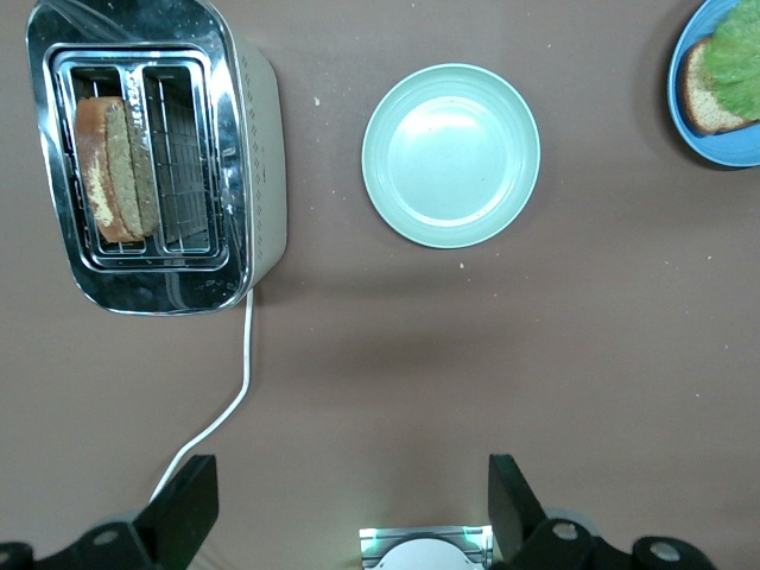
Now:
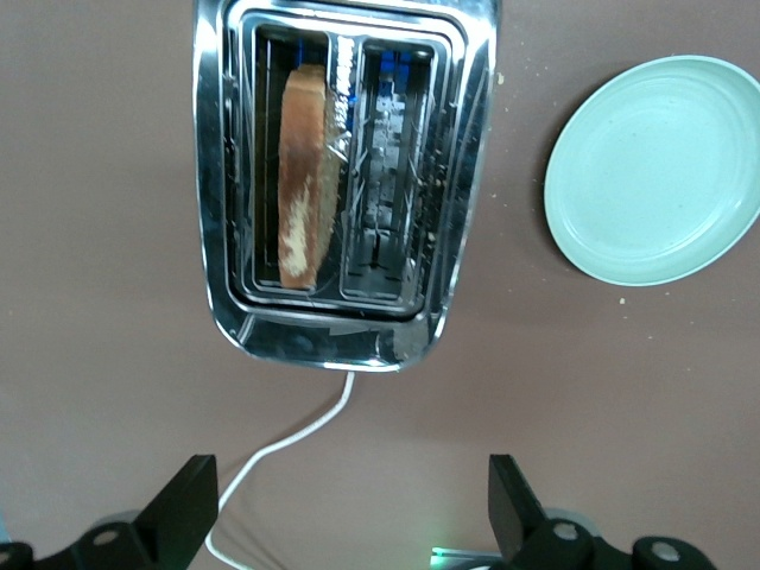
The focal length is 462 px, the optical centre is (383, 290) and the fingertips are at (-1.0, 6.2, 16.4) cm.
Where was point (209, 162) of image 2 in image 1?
[53, 163]
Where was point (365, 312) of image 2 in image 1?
[185, 261]
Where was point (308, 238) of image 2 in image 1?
[106, 194]
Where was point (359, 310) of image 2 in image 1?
[180, 260]
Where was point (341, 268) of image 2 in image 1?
[160, 231]
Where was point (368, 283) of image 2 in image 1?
[189, 243]
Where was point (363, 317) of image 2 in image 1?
[184, 265]
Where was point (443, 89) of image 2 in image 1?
[201, 94]
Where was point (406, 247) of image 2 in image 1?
[204, 209]
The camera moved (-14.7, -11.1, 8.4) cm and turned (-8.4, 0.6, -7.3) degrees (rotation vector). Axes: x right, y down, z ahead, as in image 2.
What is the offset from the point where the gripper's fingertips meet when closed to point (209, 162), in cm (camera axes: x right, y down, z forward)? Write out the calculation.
Same point in image 1: (53, 163)
Lens distortion: small
With the camera's turn undone = (53, 163) rotated by (8.4, -0.6, 7.3) degrees = (50, 40)
Shift in x = 50 − 209 = -159 px
Pixels from centre = 50 − 383 = -333 px
Depth = (focal length × move right − pixels from centre × move ahead) ÷ shift = (462 × (-14.7) − (-333) × 8.4) ÷ (-159) = (-6791.4 − (-2797.2)) ÷ (-159) = -3994.2 ÷ (-159) = 25.1 cm
Right of the camera = (x − centre x) × depth ÷ focal length = (209 − 383) × 25.1 ÷ 462 = -9.5 cm
Down from the camera = (y − centre y) × depth ÷ focal length = (162 − 290) × 25.1 ÷ 462 = -7.0 cm
From the fingertips = (right, down, depth) − fingertips = (-9.5, -7.0, 25.1) − (-1.0, 6.2, 16.4) = (-8.5, -13.2, 8.7) cm
If I closed now, would that point be between the fingertips? no
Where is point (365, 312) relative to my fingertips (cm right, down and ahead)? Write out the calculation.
Same point in image 1: (185, 261)
Lens distortion: small
With the camera's turn undone = (185, 261) rotated by (8.4, -0.6, 7.3) degrees = (184, 165)
Shift in x = 184 − 365 = -181 px
Pixels from centre = 184 − 383 = -199 px
Depth = (focal length × move right − pixels from centre × move ahead) ÷ shift = (462 × (-14.7) − (-199) × 8.4) ÷ (-181) = (-6791.4 − (-1671.6)) ÷ (-181) = -5119.8 ÷ (-181) = 28.3 cm
Right of the camera = (x − centre x) × depth ÷ focal length = (365 − 383) × 28.3 ÷ 462 = -1.1 cm
Down from the camera = (y − centre y) × depth ÷ focal length = (312 − 290) × 28.3 ÷ 462 = 1.3 cm
From the fingertips = (right, down, depth) − fingertips = (-1.1, 1.3, 28.3) − (-1.0, 6.2, 16.4) = (-0.1, -4.9, 11.9) cm
If I closed now, would that point be between the fingertips? no
